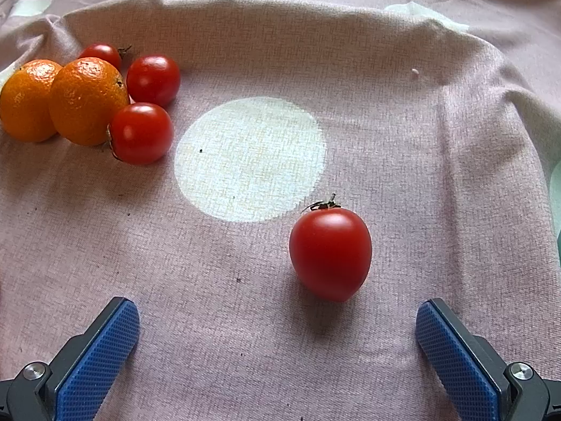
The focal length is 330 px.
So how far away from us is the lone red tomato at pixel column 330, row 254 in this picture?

roughly 0.099 metres

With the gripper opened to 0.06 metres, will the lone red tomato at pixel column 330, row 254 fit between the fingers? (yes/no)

yes

